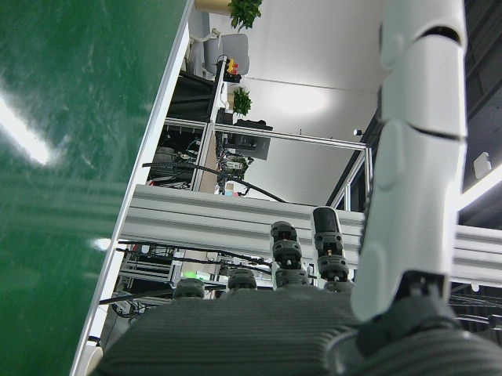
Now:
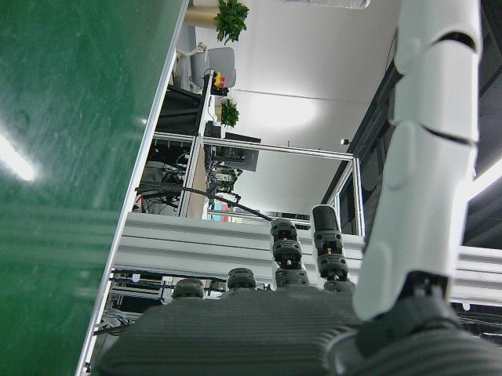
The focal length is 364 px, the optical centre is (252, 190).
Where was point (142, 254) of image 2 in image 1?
[152, 226]
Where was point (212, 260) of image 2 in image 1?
[221, 233]
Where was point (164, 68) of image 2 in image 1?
[176, 41]
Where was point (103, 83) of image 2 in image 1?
[116, 43]
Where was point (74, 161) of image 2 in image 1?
[86, 117]
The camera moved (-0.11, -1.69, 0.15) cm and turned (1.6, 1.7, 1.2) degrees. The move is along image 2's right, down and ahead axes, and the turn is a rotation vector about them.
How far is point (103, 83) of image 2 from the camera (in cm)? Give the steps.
In image 1: (116, 43)
Lens distortion: small
With the camera's turn undone = (116, 43) rotated by (-1.6, -1.7, -1.2) degrees = (102, 56)
Parallax in y = 56 - 83 = -27 px
Pixels from centre = 56 - 190 = -134 px
Depth = (focal length * move down - pixels from centre * move ahead) / parallax = (364 * (-1.69) - (-134) * 0.15) / (-27) = (-615.16 - (-20.1)) / (-27) = -595.06 / (-27) = 22.0 cm
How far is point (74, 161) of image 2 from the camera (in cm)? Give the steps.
In image 1: (86, 117)
Lens distortion: small
With the camera's turn undone = (86, 117) rotated by (-1.6, -1.7, -1.2) degrees = (72, 130)
Parallax in y = 130 - 161 = -31 px
Pixels from centre = 130 - 190 = -60 px
Depth = (focal length * move down - pixels from centre * move ahead) / parallax = (364 * (-1.69) - (-60) * 0.15) / (-31) = (-615.16 - (-9)) / (-31) = -606.16 / (-31) = 19.6 cm
